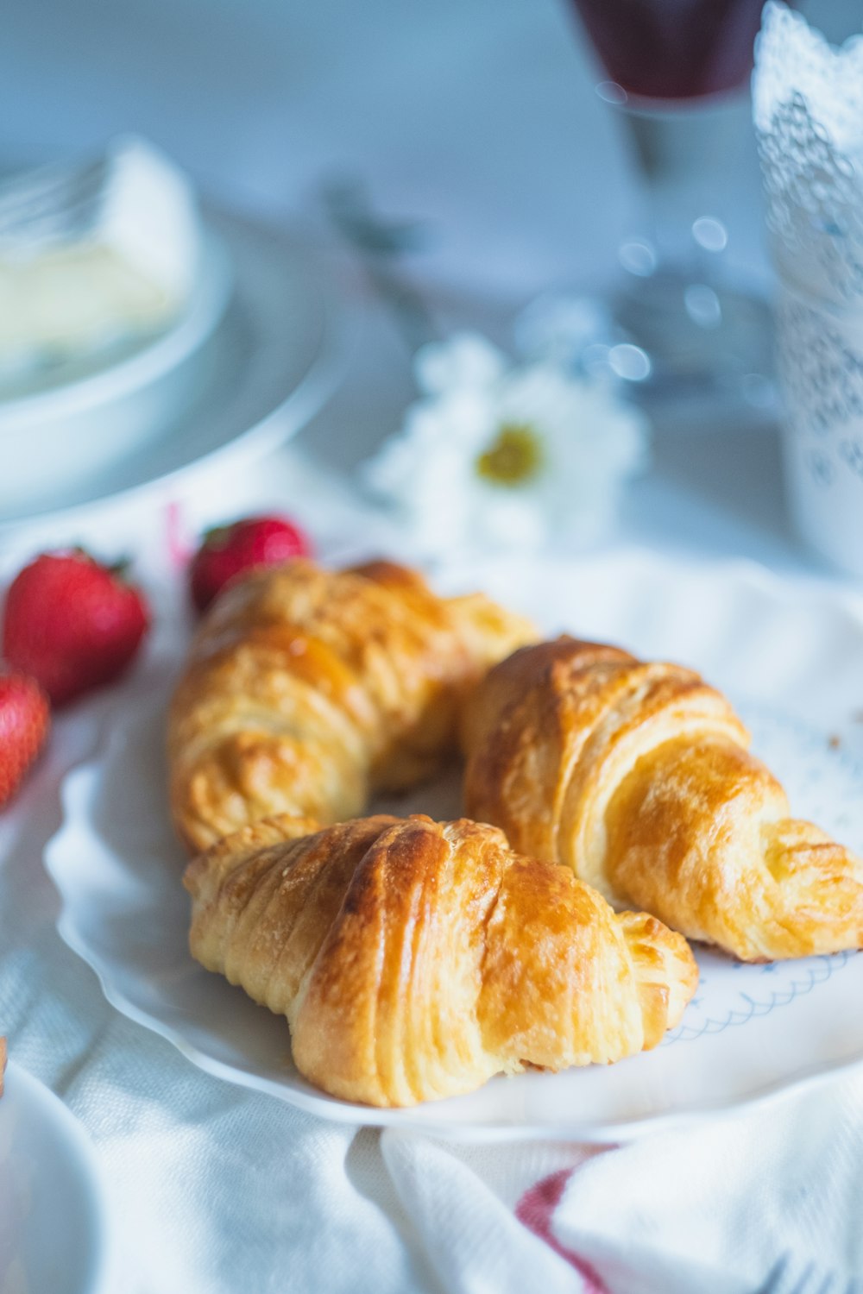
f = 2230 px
Is the breadth of the white daisy flower smaller than 200 mm?
A. No
B. Yes
Answer: B
Is the breadth of the browned croissant crust @ (430,955) smaller than 120 mm?
A. Yes
B. No
Answer: A
What would a ruler say the wine glass stem is, lengthwise?
A. 24 mm
B. 6 mm
C. 12 mm
D. 48 mm
Answer: D
